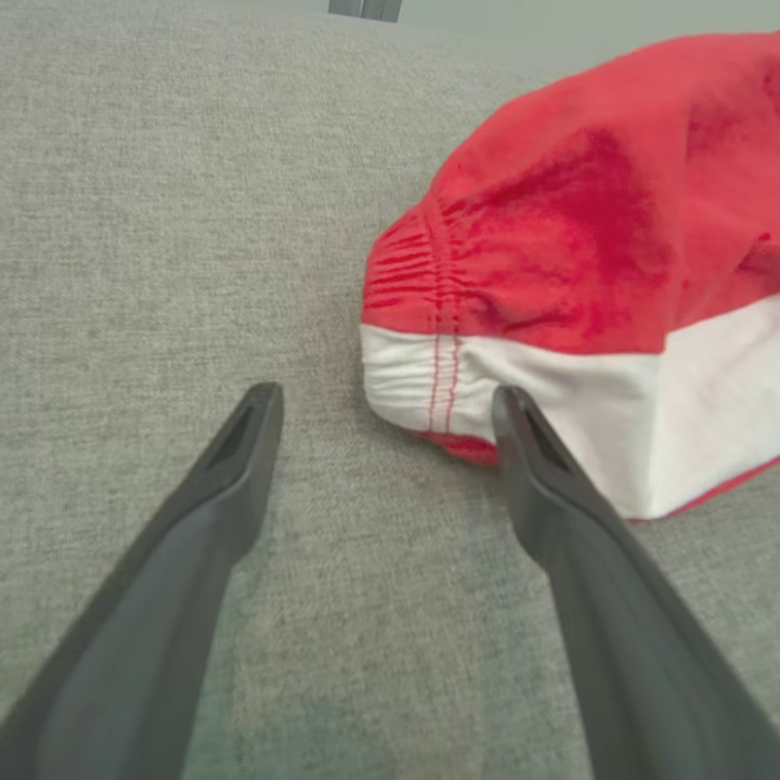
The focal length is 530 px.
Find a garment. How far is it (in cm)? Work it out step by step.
Position in the image: (715, 245)
Edge pixels: (632, 53), (759, 470)
Size in the image = √((759 − 632)² + (470 − 53)²) = 436 px
True size ≈ 9.9 cm
Distance = focal length × true size ÷ size in the image = 530 × 9.9 ÷ 436 = 12.0 cm
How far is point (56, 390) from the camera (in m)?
0.110
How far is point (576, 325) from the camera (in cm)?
10.6
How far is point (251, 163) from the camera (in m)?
0.165
